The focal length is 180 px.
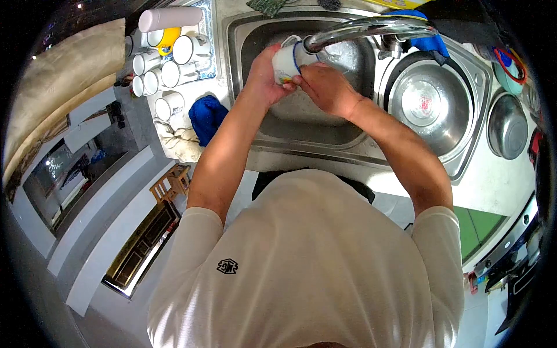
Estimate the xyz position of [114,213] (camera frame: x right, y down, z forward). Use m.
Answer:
(-2.138, 0.444, 1.555)

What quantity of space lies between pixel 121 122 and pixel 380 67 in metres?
3.000

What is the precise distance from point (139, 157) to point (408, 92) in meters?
2.656

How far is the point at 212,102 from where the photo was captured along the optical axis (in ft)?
1.483

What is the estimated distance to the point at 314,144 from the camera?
0.490 m

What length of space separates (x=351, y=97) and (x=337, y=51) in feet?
0.956

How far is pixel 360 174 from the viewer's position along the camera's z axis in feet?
1.558

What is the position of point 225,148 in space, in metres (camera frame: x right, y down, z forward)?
(-0.089, -0.054, 0.294)

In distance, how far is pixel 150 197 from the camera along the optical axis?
64.43 inches

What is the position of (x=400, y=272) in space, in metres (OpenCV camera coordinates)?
(0.145, 0.109, 0.152)

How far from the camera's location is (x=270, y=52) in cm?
27.7

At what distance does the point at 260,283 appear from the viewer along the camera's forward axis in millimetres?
170

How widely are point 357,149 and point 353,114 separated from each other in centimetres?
18.2

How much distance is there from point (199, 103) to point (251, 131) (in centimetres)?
25.4

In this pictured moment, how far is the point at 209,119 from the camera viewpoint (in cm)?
46.2

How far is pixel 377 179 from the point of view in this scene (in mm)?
471

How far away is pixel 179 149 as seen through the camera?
1.852 ft
